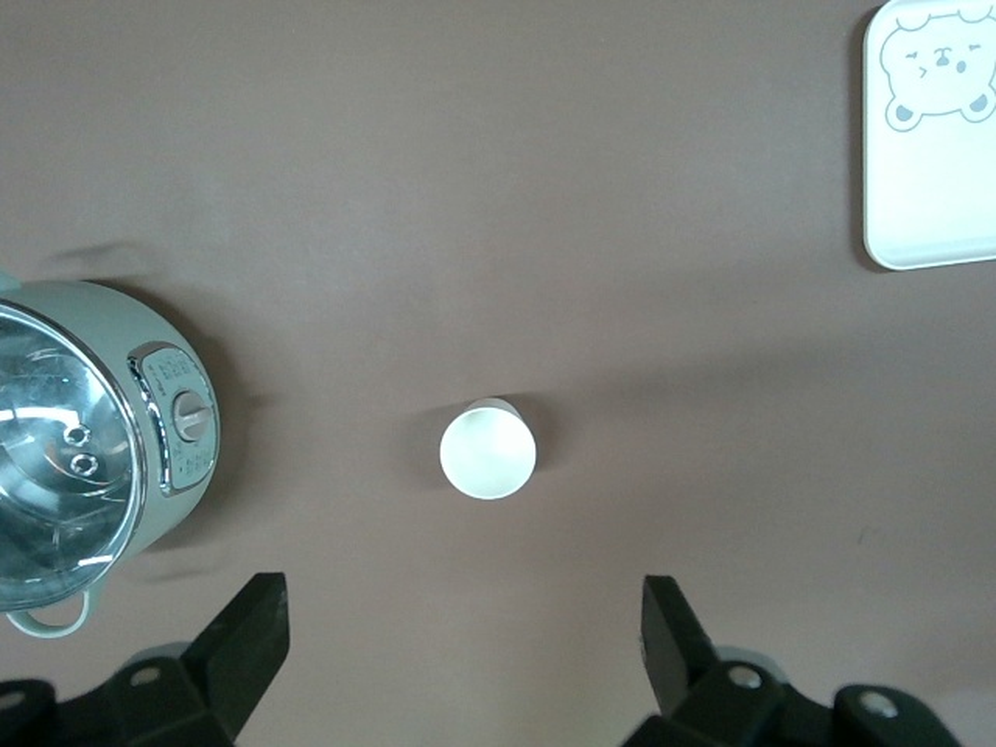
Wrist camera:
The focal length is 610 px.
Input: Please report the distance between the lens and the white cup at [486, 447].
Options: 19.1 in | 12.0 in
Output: 19.1 in
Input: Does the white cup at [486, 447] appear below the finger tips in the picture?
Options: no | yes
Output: no
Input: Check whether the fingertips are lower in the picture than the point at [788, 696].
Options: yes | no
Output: no
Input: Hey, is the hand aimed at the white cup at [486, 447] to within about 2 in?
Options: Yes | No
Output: Yes
